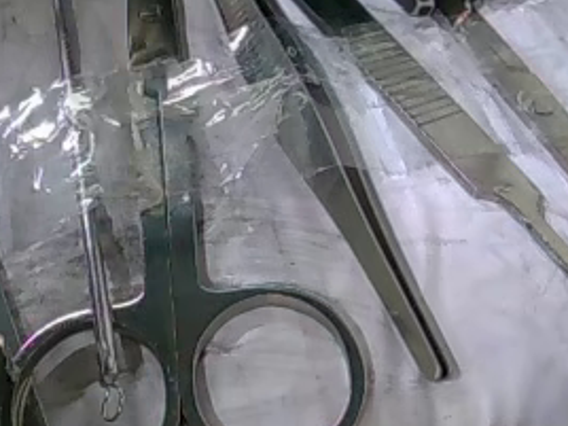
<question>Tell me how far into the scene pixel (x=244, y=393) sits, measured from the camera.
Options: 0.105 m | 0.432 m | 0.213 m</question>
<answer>0.105 m</answer>
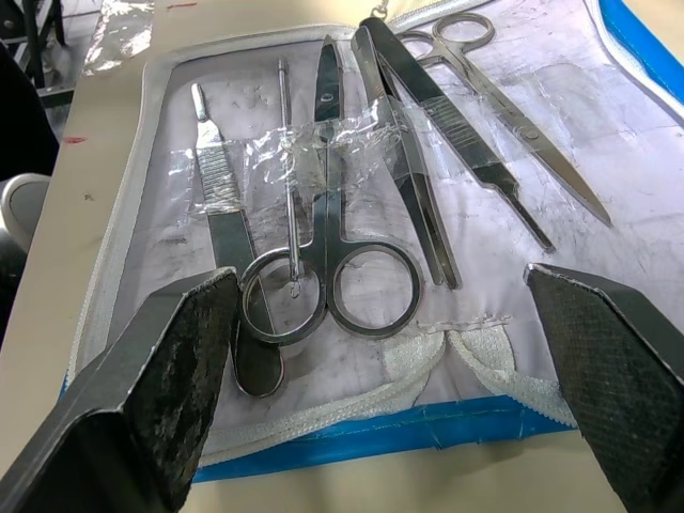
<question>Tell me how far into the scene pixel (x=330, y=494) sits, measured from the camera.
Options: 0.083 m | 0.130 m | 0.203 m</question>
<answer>0.083 m</answer>
